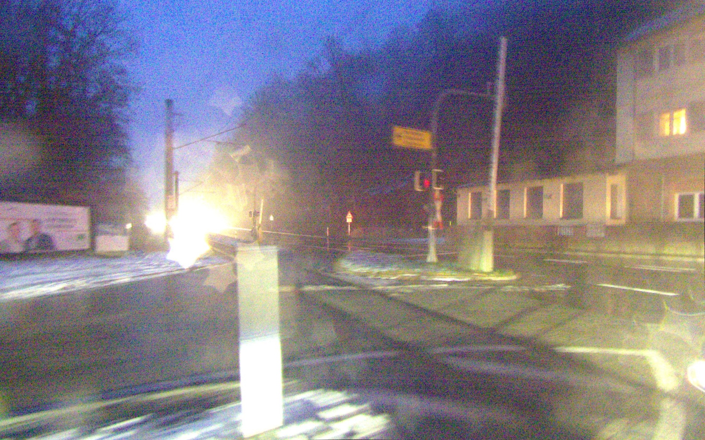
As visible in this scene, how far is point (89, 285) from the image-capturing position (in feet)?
29.2

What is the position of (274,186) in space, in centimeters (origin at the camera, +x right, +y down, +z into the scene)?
(-1603, -692, 7176)

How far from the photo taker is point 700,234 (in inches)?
545

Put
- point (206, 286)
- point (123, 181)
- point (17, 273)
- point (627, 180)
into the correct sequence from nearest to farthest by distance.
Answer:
point (206, 286), point (17, 273), point (627, 180), point (123, 181)

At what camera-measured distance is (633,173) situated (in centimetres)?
1805

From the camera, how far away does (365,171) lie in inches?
1903

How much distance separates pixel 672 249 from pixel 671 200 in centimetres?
400

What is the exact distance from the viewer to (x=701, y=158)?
15997 mm

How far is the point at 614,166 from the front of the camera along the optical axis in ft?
58.9

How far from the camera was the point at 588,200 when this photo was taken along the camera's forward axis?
1875 centimetres

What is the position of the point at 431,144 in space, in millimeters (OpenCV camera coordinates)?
(2552, -2530, 12133)

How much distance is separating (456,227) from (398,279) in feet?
54.4

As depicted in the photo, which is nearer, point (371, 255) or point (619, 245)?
point (371, 255)

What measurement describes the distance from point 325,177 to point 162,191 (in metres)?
35.1

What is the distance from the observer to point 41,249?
13.1m

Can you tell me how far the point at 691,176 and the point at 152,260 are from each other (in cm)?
2293

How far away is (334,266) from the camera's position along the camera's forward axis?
12.1m

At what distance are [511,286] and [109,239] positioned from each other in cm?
1537

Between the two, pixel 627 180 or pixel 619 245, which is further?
pixel 627 180

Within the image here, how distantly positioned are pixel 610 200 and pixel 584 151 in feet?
72.2

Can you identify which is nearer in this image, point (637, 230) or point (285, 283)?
point (285, 283)

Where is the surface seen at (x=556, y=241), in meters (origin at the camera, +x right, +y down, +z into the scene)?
(10.53, 0.94, 18.91)

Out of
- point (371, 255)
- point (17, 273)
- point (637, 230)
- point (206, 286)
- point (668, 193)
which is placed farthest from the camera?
point (668, 193)
